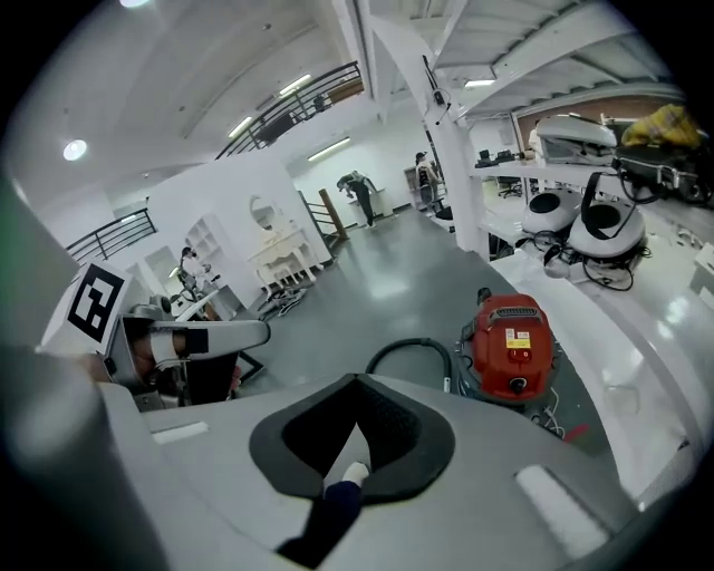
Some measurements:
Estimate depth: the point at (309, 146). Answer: I'd estimate 3.36 meters.
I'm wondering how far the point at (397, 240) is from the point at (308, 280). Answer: Close to 1.50 meters.
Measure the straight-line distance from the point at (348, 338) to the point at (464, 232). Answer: I'd say 1.37 meters.
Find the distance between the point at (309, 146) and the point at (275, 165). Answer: 2.17 meters
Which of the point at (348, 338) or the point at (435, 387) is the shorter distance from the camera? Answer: That would be the point at (435, 387).
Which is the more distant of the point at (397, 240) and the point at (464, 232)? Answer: It would be the point at (397, 240).
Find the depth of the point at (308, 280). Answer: Estimated at 2.57 meters.
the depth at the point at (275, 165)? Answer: Maybe 2.02 meters.
